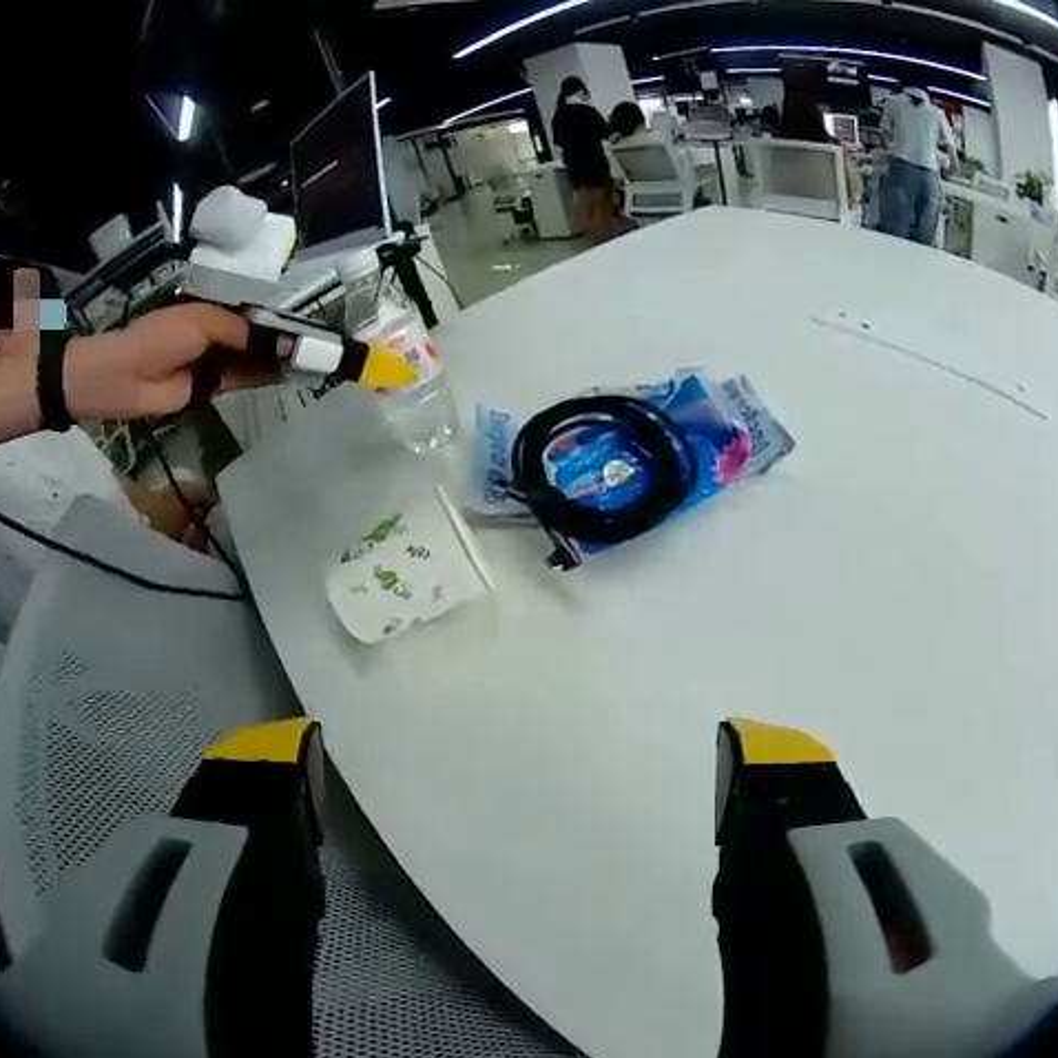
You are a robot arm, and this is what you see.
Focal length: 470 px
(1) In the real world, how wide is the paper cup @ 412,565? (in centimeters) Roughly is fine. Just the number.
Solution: 6
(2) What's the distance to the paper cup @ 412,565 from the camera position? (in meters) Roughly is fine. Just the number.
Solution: 0.23
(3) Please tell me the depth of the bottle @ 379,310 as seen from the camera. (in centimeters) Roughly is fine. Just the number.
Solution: 30
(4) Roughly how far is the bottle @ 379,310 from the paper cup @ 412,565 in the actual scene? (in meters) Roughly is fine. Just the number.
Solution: 0.19
